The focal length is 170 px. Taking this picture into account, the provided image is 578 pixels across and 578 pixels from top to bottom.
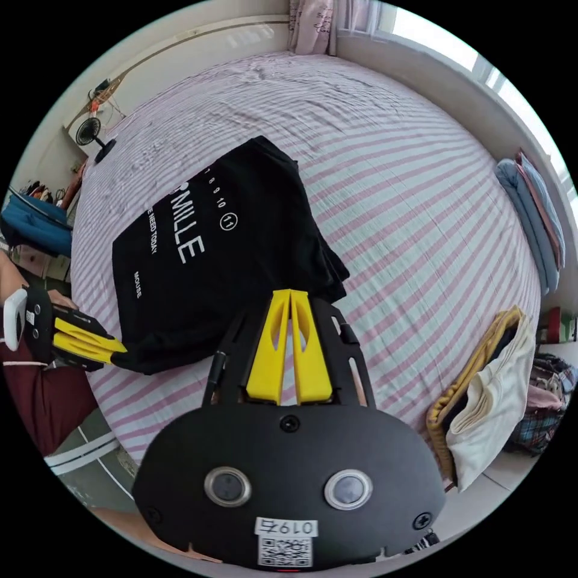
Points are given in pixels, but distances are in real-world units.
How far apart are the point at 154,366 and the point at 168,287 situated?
159mm

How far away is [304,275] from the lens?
245mm

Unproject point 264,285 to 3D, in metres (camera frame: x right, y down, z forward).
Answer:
(-0.039, -0.012, 0.247)

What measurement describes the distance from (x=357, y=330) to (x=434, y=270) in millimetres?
203

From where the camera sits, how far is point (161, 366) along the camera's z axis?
0.243 metres

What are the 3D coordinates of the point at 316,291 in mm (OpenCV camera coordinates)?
(37, -3, 243)

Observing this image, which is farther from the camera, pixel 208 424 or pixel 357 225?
pixel 357 225

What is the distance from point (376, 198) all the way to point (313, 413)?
36.1cm

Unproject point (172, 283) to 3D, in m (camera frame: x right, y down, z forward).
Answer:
(-0.207, -0.018, 0.251)

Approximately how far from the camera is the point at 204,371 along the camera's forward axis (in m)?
0.248

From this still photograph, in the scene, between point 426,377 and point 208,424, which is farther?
point 426,377

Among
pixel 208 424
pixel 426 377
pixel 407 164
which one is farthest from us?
pixel 407 164

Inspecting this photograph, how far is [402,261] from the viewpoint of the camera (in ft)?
0.857

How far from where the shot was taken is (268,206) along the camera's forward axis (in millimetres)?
260

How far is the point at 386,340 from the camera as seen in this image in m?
0.245

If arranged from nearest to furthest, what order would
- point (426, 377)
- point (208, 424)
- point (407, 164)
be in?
point (208, 424)
point (426, 377)
point (407, 164)

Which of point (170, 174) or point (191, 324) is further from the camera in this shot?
point (170, 174)

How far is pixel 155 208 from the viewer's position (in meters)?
0.279

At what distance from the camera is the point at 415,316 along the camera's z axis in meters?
0.246

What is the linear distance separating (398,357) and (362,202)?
28.8 cm

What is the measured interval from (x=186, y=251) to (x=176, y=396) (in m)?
0.275

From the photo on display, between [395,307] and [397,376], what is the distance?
119mm

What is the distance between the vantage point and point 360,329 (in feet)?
0.819
